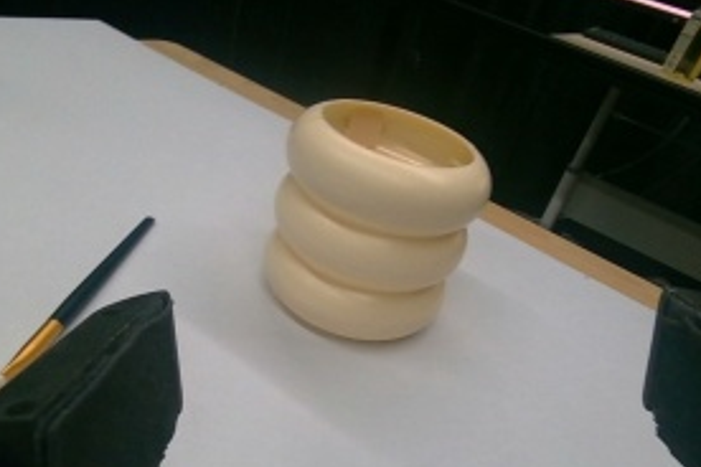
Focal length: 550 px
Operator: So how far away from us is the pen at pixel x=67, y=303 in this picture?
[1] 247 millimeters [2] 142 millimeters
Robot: 1
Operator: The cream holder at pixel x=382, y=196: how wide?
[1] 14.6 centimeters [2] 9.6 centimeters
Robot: 2
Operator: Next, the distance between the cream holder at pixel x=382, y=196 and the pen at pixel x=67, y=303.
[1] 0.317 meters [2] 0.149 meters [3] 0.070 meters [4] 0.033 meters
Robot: 2
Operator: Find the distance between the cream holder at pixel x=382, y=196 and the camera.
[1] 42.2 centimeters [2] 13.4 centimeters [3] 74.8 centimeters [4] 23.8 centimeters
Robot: 4
